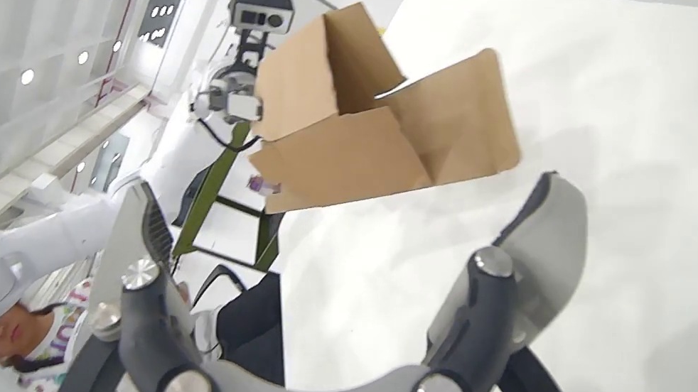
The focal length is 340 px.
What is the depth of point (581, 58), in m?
0.252
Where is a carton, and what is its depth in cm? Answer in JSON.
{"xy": [340, 139], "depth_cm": 24.0}
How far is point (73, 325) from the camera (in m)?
0.857
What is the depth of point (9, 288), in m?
0.484
